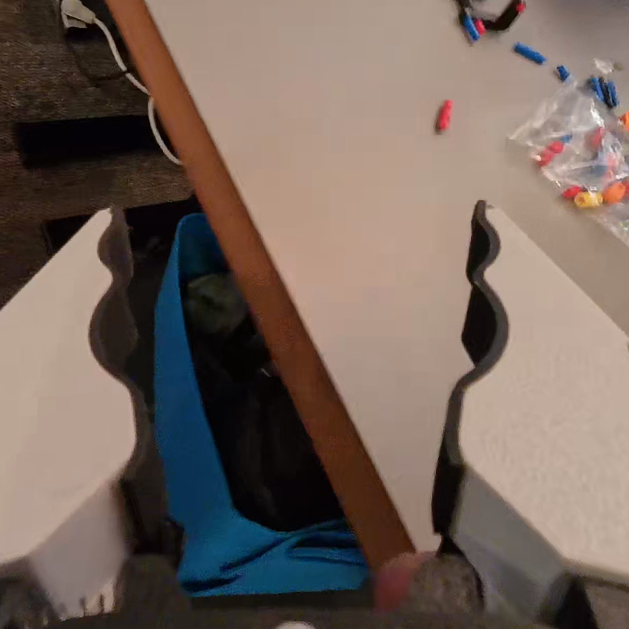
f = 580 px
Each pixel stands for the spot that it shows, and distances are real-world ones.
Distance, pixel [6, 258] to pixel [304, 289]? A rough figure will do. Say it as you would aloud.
Eighty centimetres
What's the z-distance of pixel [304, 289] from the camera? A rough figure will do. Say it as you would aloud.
Twenty-one centimetres
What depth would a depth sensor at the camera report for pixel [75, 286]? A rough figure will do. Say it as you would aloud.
Ten centimetres
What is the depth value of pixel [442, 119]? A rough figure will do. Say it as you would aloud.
Twenty-nine centimetres
